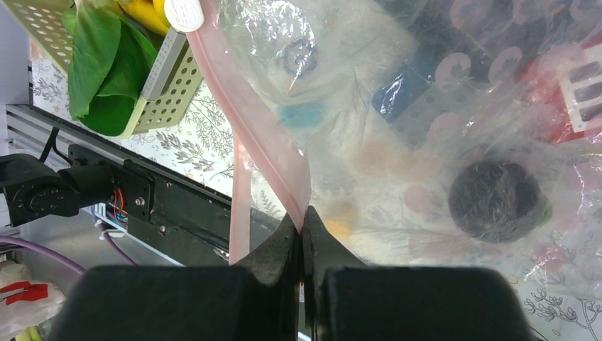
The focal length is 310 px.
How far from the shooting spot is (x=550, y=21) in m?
0.224

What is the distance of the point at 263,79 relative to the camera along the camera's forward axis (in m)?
0.350

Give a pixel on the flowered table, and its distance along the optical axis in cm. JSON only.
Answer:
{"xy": [206, 145], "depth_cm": 40.4}

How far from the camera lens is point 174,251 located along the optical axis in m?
0.465

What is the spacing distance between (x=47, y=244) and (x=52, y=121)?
0.880ft

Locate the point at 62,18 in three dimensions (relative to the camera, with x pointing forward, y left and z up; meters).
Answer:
(0.436, 0.347, 0.224)

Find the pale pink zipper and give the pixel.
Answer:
(266, 149)

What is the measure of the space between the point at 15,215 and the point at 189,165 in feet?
0.673

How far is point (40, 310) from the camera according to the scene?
614 millimetres

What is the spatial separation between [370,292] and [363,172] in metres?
0.297

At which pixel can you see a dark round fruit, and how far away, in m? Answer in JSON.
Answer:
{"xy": [495, 201], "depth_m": 0.277}

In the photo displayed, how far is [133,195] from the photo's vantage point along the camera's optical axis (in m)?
0.471

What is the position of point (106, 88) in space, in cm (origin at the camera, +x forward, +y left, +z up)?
(29.5, 19.1, 8.3)

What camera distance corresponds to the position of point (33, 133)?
0.577m

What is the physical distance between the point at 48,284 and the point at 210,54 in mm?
771

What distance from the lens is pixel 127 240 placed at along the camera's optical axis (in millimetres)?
515

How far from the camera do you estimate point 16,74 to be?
579 millimetres

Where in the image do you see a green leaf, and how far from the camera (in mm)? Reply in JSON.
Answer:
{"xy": [99, 57], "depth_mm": 299}

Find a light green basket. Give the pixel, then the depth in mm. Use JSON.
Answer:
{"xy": [167, 106], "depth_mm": 366}

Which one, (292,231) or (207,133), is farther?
(207,133)

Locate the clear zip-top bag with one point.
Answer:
[369, 163]

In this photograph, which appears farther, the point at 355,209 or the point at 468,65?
the point at 355,209

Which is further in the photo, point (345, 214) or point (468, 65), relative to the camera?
point (345, 214)
